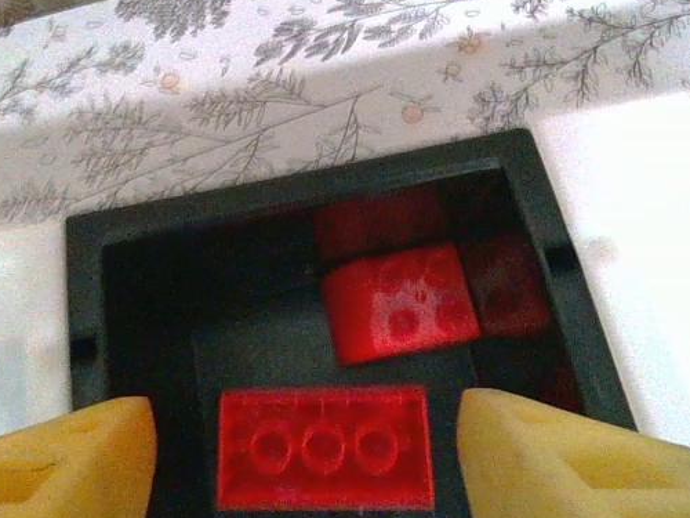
Query: Would a 3 inches advance of the TCP along its approach vector fall short of the red lego at pixel (326, 448)? Answer yes or no.
Result: No.
Query: How far left/right must the TCP travel to sit in line with the red lego at pixel (326, 448)? Use inches.
Result: Looks like 0.3 inches right.
